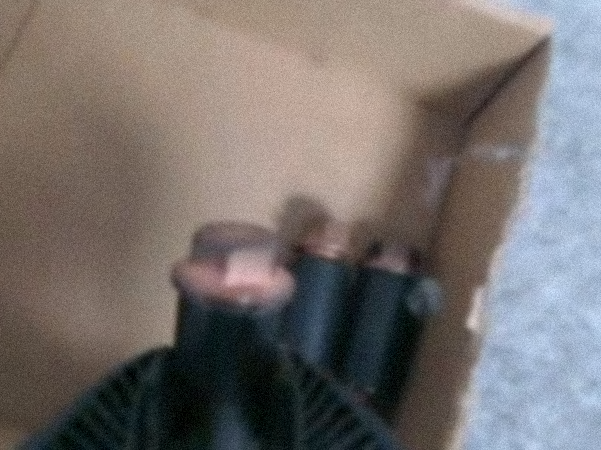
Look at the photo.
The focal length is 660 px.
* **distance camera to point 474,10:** 7in
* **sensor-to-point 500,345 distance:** 8in
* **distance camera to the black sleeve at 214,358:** 4in
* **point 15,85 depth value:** 8in
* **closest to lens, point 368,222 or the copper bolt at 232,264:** the copper bolt at 232,264
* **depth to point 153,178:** 8in
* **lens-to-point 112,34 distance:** 9in
